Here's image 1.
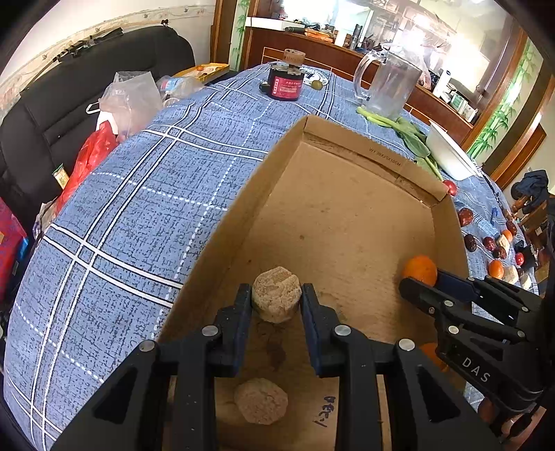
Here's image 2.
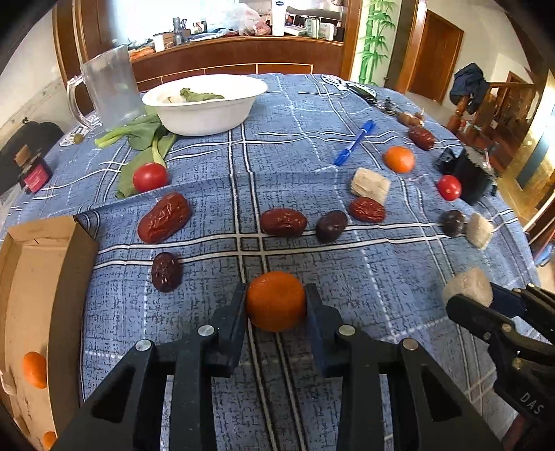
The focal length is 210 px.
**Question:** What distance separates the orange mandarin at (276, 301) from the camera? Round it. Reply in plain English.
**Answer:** The orange mandarin at (276, 301) sits about 10 cm away.

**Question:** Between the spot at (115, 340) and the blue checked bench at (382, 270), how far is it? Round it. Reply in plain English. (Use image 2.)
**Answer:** About 19 cm.

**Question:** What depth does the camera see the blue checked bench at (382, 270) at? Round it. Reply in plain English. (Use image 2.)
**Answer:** About 14 cm.

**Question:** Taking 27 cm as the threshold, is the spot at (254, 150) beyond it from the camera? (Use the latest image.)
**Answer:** No.

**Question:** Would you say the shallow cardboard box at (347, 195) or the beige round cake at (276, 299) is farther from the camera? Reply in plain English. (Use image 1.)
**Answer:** The more distant is the shallow cardboard box.

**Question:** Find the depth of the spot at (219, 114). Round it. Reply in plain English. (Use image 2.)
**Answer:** 19 cm.

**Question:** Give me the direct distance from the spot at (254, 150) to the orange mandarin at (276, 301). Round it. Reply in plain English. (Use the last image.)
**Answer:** Close to 16 cm.

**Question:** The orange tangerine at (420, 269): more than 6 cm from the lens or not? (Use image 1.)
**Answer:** Yes.

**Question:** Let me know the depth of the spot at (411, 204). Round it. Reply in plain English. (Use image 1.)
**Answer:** Somewhere near 22 cm.

